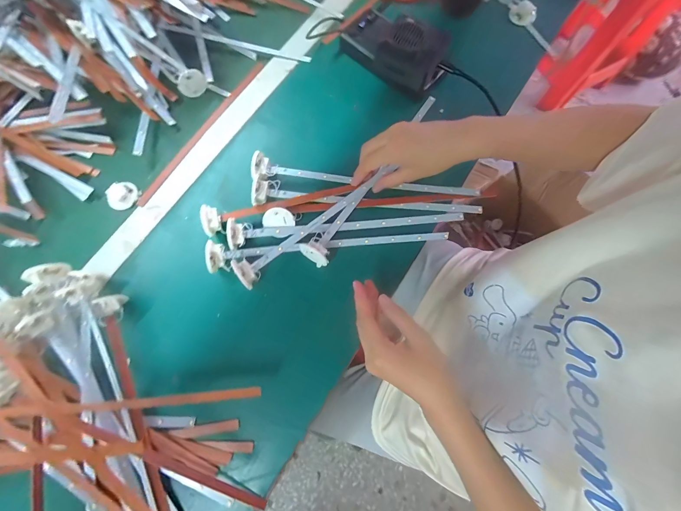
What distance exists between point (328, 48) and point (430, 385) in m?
0.470

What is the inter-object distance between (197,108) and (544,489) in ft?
1.907

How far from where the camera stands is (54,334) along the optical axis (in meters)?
0.314

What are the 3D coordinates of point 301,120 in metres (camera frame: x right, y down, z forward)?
(-0.056, -0.192, 0.415)

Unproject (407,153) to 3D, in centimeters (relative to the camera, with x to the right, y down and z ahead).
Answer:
(7.1, -10.9, 31.0)

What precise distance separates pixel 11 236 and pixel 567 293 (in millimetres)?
648

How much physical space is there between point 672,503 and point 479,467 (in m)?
0.129

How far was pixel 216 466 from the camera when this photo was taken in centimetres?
31.0

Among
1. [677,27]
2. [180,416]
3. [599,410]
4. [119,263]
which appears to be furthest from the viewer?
[677,27]

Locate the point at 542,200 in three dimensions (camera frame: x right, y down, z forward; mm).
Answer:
(564, -153, 814)

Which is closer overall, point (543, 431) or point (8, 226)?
point (543, 431)

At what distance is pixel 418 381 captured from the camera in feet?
0.882

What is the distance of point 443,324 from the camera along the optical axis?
16.66 inches

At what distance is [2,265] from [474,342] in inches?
23.77

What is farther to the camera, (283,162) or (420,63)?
(283,162)

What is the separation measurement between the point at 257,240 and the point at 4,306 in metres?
0.269

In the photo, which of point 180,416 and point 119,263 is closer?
point 180,416

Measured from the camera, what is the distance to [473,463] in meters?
0.263

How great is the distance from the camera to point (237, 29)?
478 millimetres

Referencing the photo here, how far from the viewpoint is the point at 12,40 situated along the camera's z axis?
38.1 centimetres

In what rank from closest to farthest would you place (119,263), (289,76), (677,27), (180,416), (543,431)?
(543,431) → (180,416) → (119,263) → (289,76) → (677,27)

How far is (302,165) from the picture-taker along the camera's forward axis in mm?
427

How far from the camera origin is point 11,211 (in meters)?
0.385
